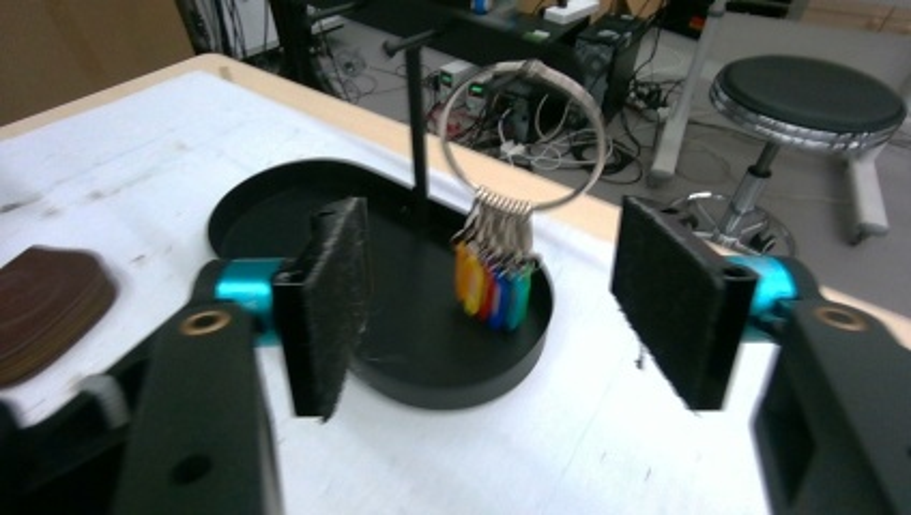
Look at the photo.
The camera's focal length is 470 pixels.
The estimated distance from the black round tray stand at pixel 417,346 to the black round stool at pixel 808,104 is 899mm.
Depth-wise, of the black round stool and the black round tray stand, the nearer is the black round tray stand.
